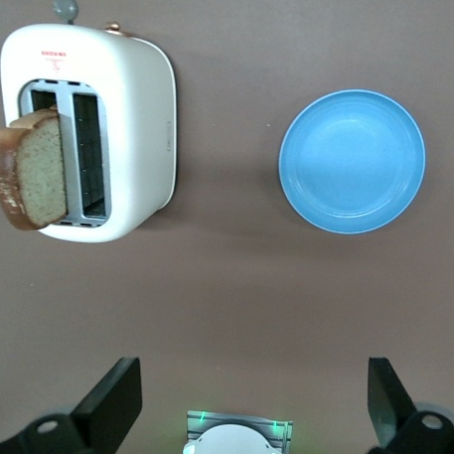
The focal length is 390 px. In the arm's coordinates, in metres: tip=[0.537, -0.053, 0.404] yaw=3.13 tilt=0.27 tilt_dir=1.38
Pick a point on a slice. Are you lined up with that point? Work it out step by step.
Slice: pixel (29, 173)
Spot straight below the gripper: (286, 165)
Gap right in the image ≈ -0.227 m
Gap up in the image ≈ 0.039 m (measured parallel to the ground, though from here the point appears below the landing spot)
Image right, in the arm's axes = (cos(yaw), sin(yaw)) = (cos(3.13), sin(3.13)) = (-1.000, 0.012)
Image up, in the arm's axes = (-sin(yaw), cos(yaw)) = (-0.012, -1.000)
Move = gap right × image right + gap up × image up = -0.227 × (-1.000, 0.012) + 0.039 × (-0.012, -1.000) = (0.227, -0.042) m
New position = tip + move = (0.537, -0.053) + (0.227, -0.042) = (0.764, -0.095) m
Length of the move = √(0.227² + (-0.042)²) = 0.231 m
Lined up (within 0.02 m)? 0.231 ≥ 0.02, so no
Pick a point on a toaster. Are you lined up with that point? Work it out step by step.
Toaster: pixel (108, 80)
Spot straight below the gripper: (286, 165)
Gap right in the image ≈ -0.165 m
Gap up in the image ≈ 0.117 m
Image right, in the arm's axes = (cos(yaw), sin(yaw)) = (cos(3.13), sin(3.13)) = (-1.000, 0.012)
Image up, in the arm's axes = (-sin(yaw), cos(yaw)) = (-0.012, -1.000)
Move = gap right × image right + gap up × image up = -0.165 × (-1.000, 0.012) + 0.117 × (-0.012, -1.000) = (0.164, -0.119) m
New position = tip + move = (0.537, -0.053) + (0.164, -0.119) = (0.701, -0.172) m
Length of the move = √(0.164² + (-0.119)²) = 0.203 m
Lined up (within 0.02 m)? 0.203 ≥ 0.02, so no
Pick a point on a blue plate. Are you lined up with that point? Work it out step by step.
Blue plate: pixel (353, 150)
Spot straight below the gripper: (286, 165)
Gap right in the image ≈ 0.094 m
Gap up in the image ≈ 0.017 m
Image right, in the arm's axes = (cos(yaw), sin(yaw)) = (cos(3.13), sin(3.13)) = (-1.000, 0.012)
Image up, in the arm's axes = (-sin(yaw), cos(yaw)) = (-0.012, -1.000)
Move = gap right × image right + gap up × image up = 0.094 × (-1.000, 0.012) + 0.017 × (-0.012, -1.000) = (-0.094, -0.016) m
New position = tip + move = (0.537, -0.053) + (-0.094, -0.016) = (0.443, -0.069) m
Length of the move = √((-0.094)² + (-0.016)²) = 0.095 m
Lined up (within 0.02 m)? 0.095 ≥ 0.02, so no
